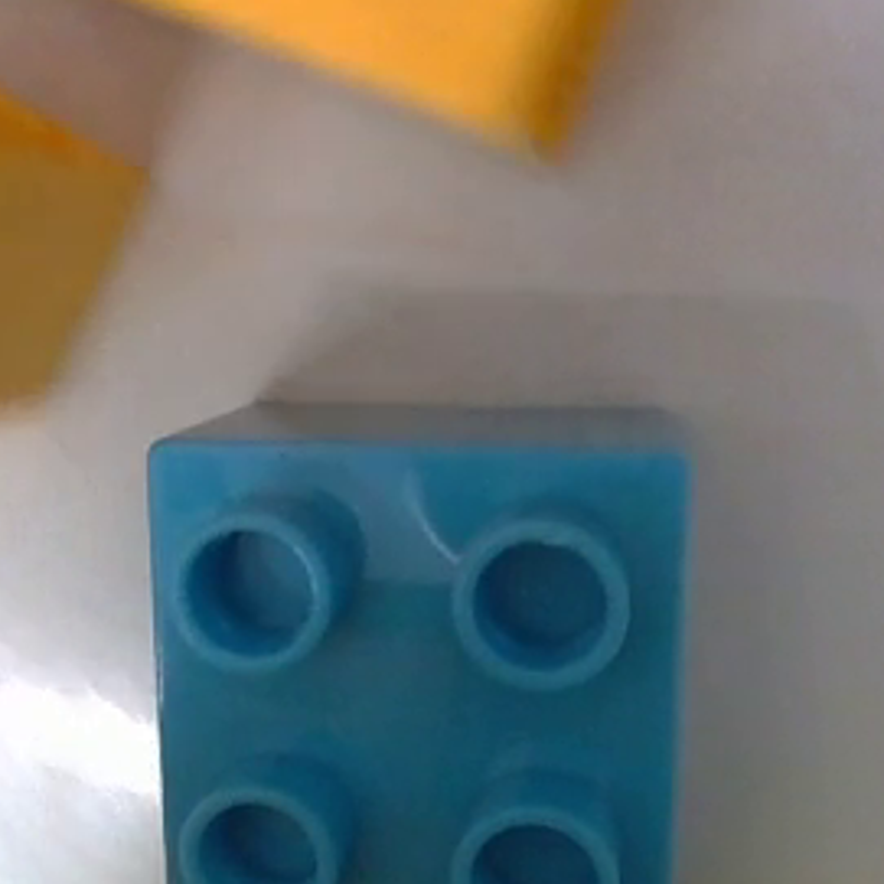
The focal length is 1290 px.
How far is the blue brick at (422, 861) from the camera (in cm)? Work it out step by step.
Real span ≈ 2.9 cm
Endpoints: (167, 861), (670, 861)
Span in pixels = 670 − 167 = 503 px
Depth = focal length × real span / span in pixels = 1290 × 2.9 / 503 = 7.4 cm
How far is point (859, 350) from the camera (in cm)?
8.5
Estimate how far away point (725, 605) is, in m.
0.090
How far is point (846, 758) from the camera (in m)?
0.091
